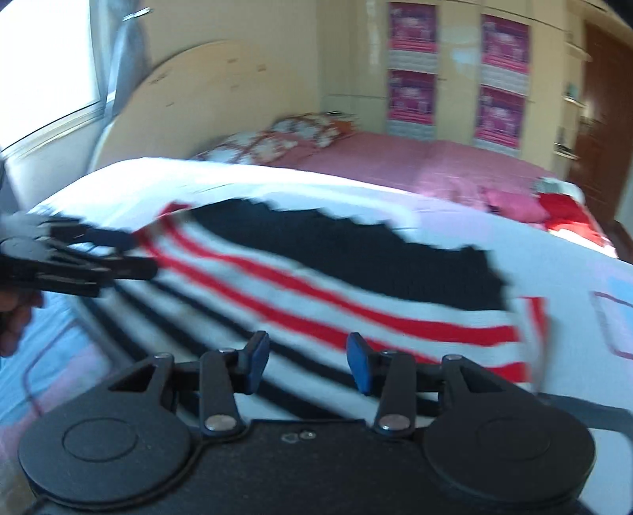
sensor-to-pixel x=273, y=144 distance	124cm
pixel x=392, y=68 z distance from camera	189cm
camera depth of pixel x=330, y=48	197cm
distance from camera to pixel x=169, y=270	27cm
